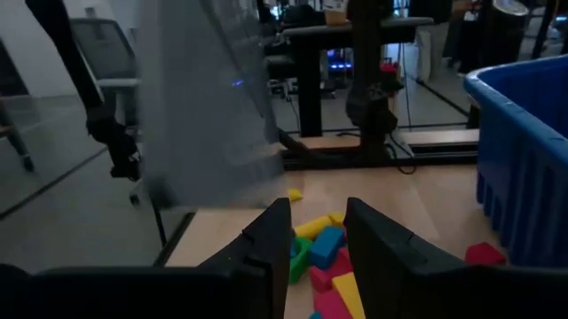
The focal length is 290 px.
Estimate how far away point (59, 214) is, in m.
1.854
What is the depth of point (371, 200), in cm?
53.0
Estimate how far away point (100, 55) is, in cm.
171.8
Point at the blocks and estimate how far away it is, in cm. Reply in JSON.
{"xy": [324, 248], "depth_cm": 39.1}
